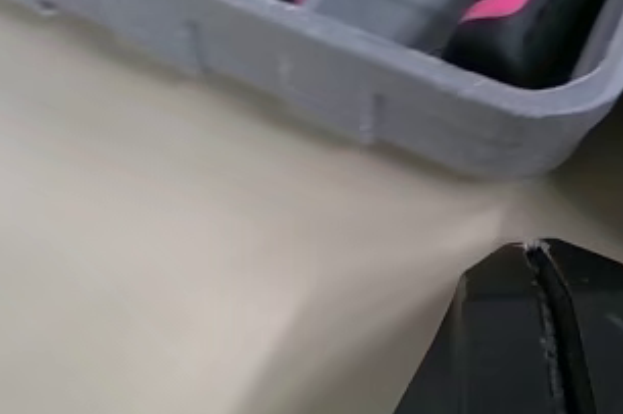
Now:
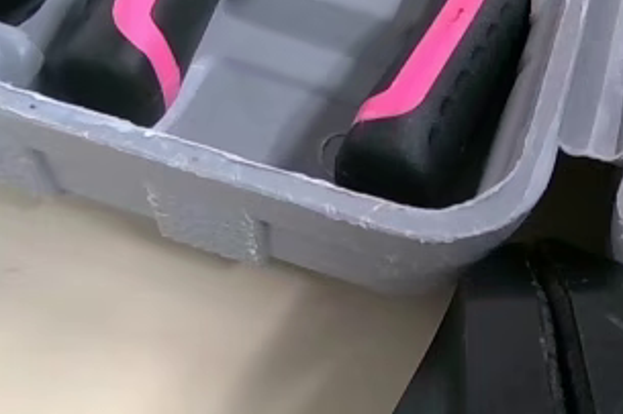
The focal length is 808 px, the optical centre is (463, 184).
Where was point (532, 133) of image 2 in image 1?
[616, 40]
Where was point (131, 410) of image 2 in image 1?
[252, 250]
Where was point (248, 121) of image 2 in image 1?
[362, 28]
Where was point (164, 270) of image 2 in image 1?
[285, 142]
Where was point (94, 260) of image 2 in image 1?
[227, 128]
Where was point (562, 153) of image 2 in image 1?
out of view
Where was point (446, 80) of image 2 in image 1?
out of view
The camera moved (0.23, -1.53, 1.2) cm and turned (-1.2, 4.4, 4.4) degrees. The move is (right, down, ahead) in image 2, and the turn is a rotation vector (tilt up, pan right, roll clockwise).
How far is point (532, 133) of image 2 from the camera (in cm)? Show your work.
Same point in image 1: (616, 40)
Lens distortion: small
Corrected for the turn = (616, 40) rotated by (1.2, -4.4, -4.4) degrees = (541, 15)
Parallax in y = 15 − 133 = -118 px
Pixels from centre = 15 − 184 = -169 px
Depth = (focal length × move down − pixels from centre × move ahead) ÷ parallax = (808 × (-1.53) − (-169) × 1.2) ÷ (-118) = (-1236.24 − (-202.8)) ÷ (-118) = -1033.44 ÷ (-118) = 8.8 cm
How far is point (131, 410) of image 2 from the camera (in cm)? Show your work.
Same point in image 1: (252, 250)
Lens distortion: small
Corrected for the turn = (252, 250) rotated by (1.2, -4.4, -4.4) degrees = (190, 253)
Parallax in y = 253 − 410 = -157 px
Pixels from centre = 253 − 184 = 69 px
Depth = (focal length × move down − pixels from centre × move ahead) ÷ parallax = (808 × (-1.53) − 69 × 1.2) ÷ (-157) = (-1236.24 − 82.8) ÷ (-157) = -1319.04 ÷ (-157) = 8.4 cm
